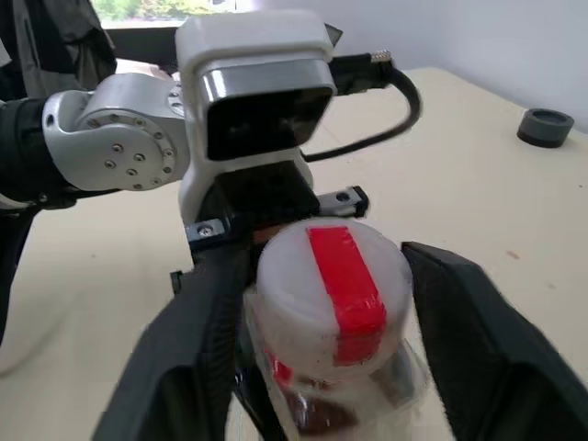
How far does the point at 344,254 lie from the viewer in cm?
9.3

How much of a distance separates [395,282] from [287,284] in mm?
26

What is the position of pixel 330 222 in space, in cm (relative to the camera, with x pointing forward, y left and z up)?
(10.4, -1.2, 0.0)

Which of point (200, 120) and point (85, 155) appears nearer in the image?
point (200, 120)

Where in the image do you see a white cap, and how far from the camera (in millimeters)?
(323, 270), 89 millimeters

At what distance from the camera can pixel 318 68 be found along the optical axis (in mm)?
111

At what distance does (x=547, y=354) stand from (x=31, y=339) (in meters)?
0.32

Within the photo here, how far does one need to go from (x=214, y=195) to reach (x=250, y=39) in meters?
0.06

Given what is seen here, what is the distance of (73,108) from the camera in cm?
20.1

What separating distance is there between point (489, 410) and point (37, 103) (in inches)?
9.65

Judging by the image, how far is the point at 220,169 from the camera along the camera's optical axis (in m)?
0.15

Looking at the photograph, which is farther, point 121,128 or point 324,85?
point 121,128

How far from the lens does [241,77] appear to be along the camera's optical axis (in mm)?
104

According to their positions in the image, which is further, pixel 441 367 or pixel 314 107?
pixel 314 107

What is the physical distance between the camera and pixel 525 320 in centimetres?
6.7

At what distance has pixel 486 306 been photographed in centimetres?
6.8

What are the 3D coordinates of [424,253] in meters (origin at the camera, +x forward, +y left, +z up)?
(0.090, -0.034, -0.008)

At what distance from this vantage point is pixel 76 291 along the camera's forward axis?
305 millimetres
